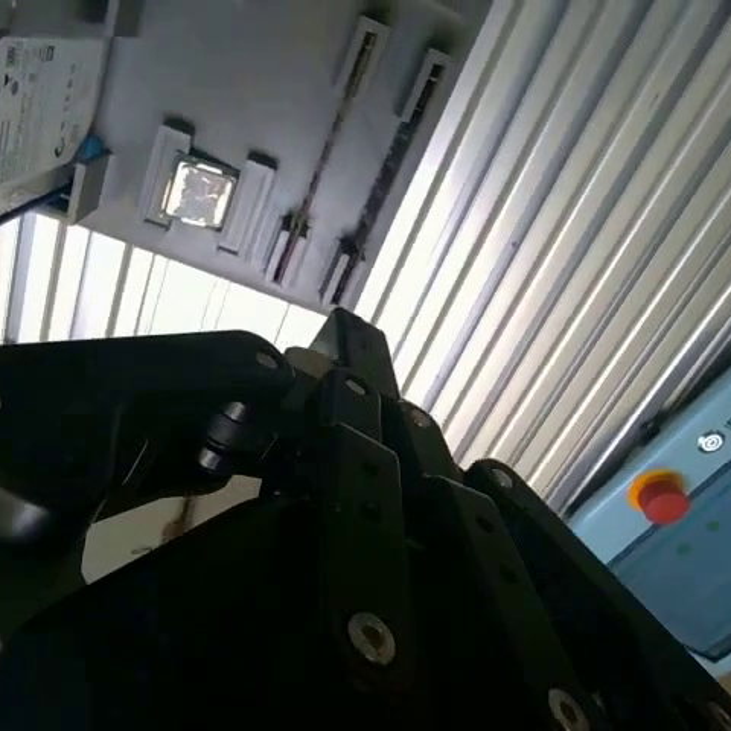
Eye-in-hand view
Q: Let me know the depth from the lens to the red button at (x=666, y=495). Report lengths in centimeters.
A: 39.8 cm
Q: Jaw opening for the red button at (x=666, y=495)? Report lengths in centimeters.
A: 2.8 cm
